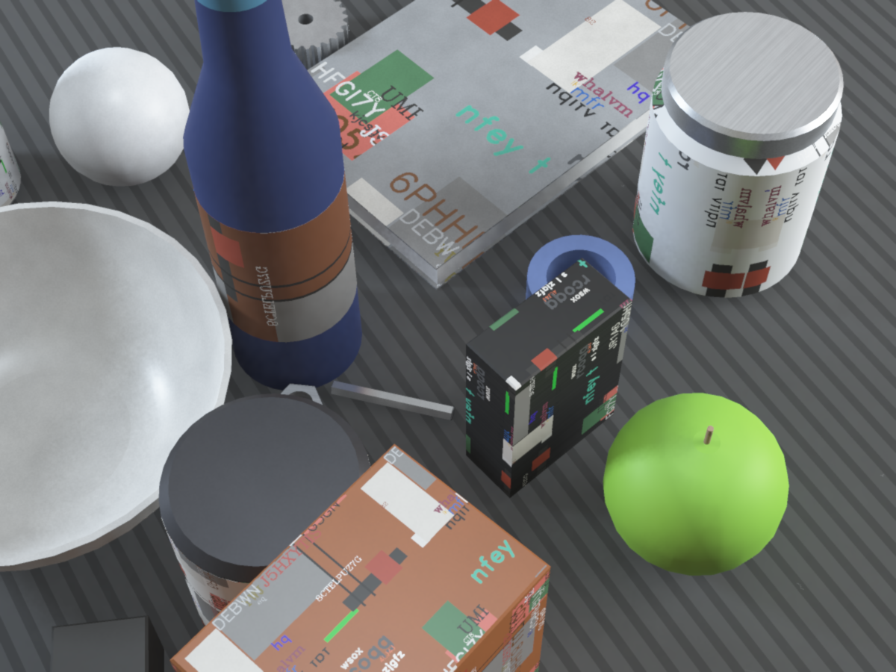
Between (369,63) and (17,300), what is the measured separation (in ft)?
0.713

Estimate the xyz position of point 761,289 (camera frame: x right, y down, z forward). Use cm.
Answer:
(14.6, -2.2, 65.6)

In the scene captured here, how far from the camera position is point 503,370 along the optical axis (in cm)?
53.5

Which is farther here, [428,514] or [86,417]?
[86,417]

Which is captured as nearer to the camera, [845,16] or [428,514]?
[428,514]

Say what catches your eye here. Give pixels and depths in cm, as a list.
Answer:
- jar (735, 152): 57.9 cm

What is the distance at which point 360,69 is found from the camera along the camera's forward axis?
726mm

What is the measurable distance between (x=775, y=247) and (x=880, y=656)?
7.19 inches

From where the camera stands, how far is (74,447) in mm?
616

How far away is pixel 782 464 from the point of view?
0.555m

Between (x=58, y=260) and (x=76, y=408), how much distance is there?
0.068 m

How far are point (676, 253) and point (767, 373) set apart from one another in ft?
0.223

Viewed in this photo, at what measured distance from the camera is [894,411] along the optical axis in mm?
627

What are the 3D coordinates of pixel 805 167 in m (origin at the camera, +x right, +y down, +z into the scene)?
(0.149, -0.070, 0.588)

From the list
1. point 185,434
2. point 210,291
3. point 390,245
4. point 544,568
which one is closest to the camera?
point 544,568

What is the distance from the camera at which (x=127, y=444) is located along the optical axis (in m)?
0.617

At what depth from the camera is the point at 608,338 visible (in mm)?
563

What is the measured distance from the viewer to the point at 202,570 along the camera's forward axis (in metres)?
0.473
